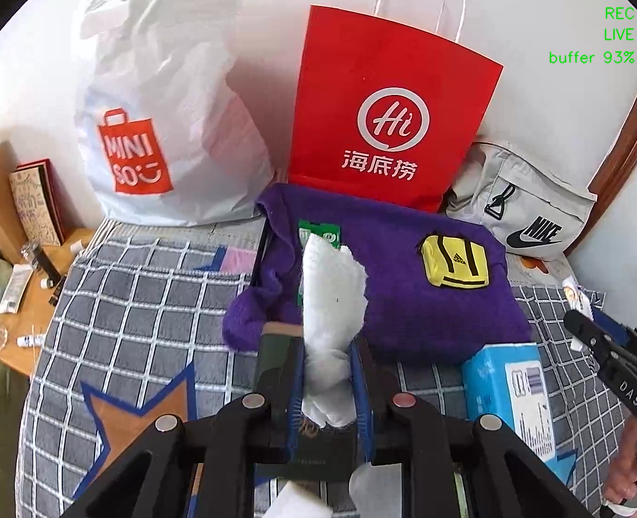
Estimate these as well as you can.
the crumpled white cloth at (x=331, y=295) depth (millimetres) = 120
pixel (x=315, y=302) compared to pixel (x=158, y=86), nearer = pixel (x=315, y=302)
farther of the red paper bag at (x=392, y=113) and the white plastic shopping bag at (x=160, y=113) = red paper bag
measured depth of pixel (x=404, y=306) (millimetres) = 320
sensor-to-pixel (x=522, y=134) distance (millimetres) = 402
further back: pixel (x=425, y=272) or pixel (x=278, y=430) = pixel (x=425, y=272)
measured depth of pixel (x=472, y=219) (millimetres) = 405
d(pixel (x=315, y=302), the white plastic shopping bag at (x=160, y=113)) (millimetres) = 217
